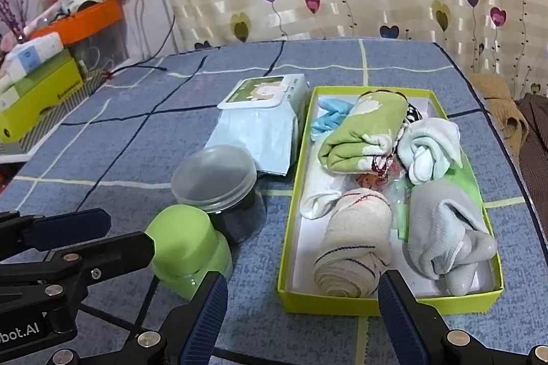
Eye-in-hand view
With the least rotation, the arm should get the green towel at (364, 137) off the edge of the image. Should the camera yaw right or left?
Left
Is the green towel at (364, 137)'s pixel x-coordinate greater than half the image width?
Yes
